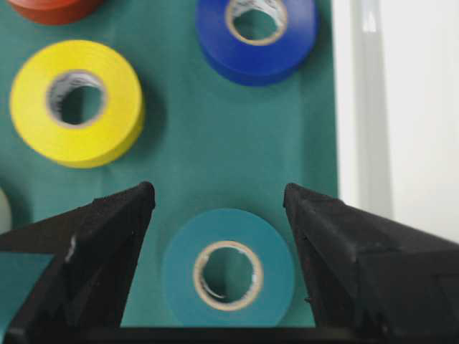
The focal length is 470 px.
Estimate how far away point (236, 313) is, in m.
0.250
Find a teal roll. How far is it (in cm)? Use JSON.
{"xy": [179, 265], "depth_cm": 25.7}
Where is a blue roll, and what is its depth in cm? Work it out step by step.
Pixel: (301, 44)
Edge pixels: (199, 43), (313, 43)
Apparent size = 313 - 199 = 114 px
Actual size ≈ 6.9 cm
Depth = focal length * actual size / apparent size = 470 * 6.9 / 114 = 28.4 cm
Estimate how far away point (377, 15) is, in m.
0.302
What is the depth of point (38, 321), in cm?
7.9
